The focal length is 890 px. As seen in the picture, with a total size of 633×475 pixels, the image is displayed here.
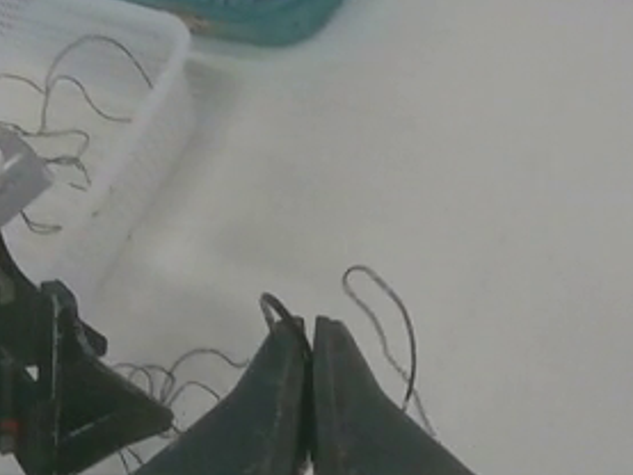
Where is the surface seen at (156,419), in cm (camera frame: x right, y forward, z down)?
(-8.4, 47.3, 9.4)

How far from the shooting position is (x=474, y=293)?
0.649m

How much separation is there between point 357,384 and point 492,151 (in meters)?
0.612

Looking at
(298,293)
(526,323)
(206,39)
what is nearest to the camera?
(526,323)

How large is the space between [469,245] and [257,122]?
22.9cm

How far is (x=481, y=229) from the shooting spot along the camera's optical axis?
2.205ft

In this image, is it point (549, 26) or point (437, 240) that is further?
point (549, 26)

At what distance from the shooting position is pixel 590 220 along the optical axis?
0.649m

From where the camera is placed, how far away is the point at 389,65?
770 mm

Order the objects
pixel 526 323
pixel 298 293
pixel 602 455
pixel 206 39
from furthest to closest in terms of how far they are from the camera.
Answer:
1. pixel 206 39
2. pixel 298 293
3. pixel 526 323
4. pixel 602 455

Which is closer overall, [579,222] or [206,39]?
[579,222]

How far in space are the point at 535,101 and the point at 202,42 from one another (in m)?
0.323

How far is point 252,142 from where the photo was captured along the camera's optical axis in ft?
2.541

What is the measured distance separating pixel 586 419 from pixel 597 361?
4.0 centimetres

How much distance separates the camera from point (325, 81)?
782 millimetres

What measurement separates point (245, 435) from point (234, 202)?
2.177ft

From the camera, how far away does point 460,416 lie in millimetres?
609

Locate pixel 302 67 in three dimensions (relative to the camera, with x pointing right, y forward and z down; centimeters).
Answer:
(-1.1, 79.7, -15.4)

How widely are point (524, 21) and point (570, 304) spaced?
0.262 meters

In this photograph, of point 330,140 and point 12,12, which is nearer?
point 330,140

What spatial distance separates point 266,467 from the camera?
0.277 feet

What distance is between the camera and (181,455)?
88 millimetres

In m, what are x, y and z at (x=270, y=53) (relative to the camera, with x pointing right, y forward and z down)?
(-0.040, 0.817, -0.170)
